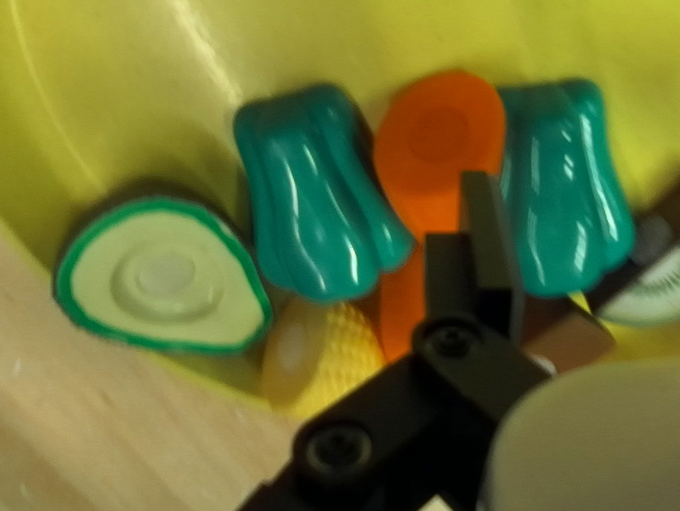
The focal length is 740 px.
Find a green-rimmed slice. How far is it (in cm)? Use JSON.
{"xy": [156, 281], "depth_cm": 20.9}
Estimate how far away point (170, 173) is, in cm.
21.2
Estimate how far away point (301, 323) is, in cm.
22.3
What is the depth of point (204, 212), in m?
0.199
